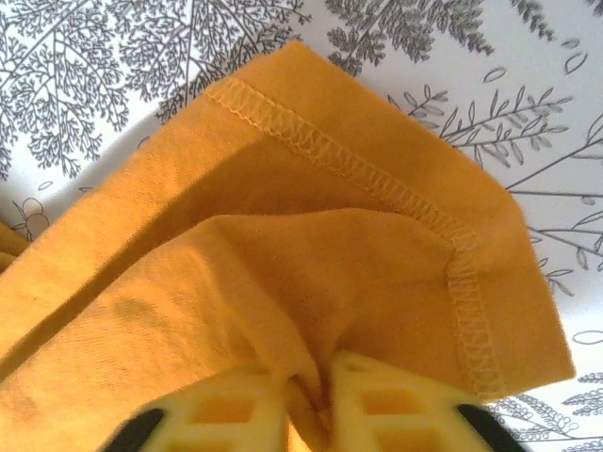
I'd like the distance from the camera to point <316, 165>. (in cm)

9.9cm, roughly.

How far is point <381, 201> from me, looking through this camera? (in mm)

Point <381, 201> sits about 98mm away.

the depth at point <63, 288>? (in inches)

Estimated at 4.4in.

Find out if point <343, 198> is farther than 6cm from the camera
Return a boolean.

True

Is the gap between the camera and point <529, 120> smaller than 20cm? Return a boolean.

True

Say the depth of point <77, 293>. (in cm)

About 11.4cm.

